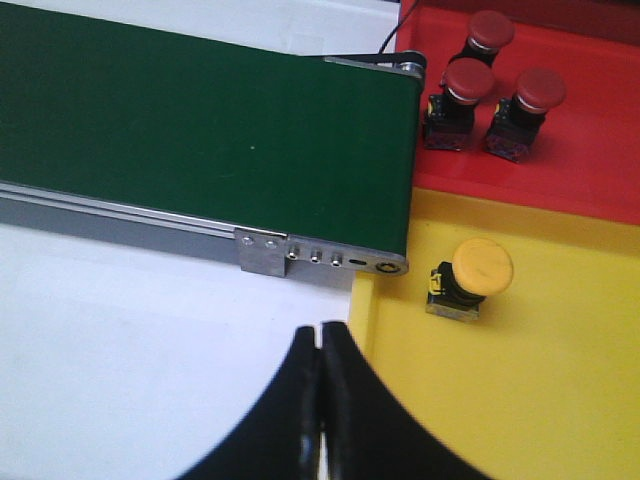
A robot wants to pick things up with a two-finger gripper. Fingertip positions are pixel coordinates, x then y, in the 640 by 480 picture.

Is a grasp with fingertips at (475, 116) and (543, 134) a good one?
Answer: No

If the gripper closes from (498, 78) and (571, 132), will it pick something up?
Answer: Yes

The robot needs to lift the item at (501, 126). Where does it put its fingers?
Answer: [[492, 94], [559, 130]]

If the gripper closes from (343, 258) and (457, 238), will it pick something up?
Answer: No

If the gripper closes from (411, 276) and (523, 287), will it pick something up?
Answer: Yes

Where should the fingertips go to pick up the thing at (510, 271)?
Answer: [[434, 251], [503, 313]]

